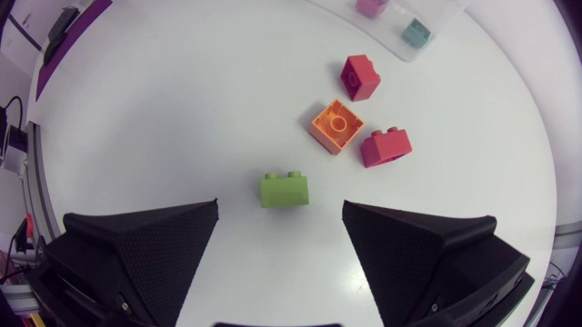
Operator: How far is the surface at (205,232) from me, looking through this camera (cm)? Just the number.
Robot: 9.0
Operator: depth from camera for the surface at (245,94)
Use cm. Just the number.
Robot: 18.8
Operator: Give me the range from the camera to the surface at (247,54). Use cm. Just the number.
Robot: 20.1
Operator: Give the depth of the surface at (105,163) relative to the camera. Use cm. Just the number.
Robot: 17.3
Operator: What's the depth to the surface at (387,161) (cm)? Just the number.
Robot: 16.8
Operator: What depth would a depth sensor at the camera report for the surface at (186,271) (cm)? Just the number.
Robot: 6.9
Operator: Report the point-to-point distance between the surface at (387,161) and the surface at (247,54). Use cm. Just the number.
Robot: 17.6
